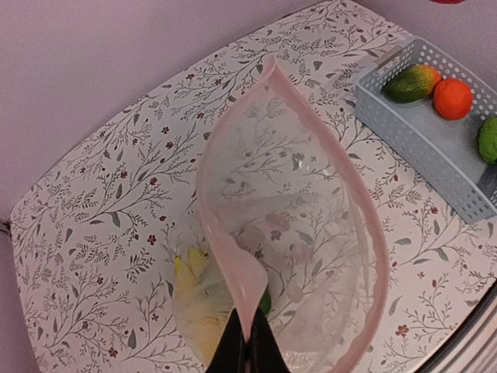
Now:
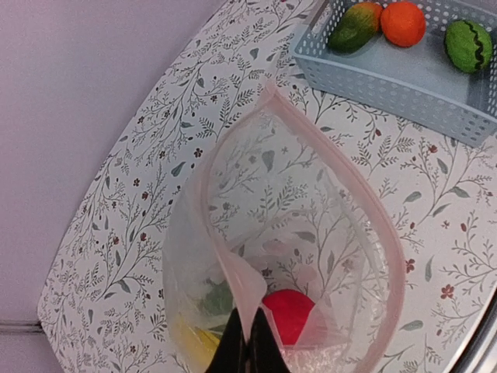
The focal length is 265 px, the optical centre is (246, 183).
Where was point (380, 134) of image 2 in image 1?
[396, 180]
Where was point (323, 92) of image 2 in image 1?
[363, 125]
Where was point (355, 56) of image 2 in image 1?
[402, 107]
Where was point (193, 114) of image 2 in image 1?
[243, 93]
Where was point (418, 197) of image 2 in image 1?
[407, 243]
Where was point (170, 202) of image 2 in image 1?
[192, 160]
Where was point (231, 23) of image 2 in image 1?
[306, 29]
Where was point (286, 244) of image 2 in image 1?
[285, 238]
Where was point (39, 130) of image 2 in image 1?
[95, 45]
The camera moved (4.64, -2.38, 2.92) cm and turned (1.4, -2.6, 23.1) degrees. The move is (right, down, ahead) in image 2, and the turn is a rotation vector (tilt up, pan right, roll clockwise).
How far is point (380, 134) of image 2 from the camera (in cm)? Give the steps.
Match in image 1: (396, 180)
Lens distortion: too large to triangulate
Depth ~ 32.2 cm
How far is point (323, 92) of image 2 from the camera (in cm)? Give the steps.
Match in image 1: (363, 125)
Lens distortion: too large to triangulate
Depth ~ 37.4 cm
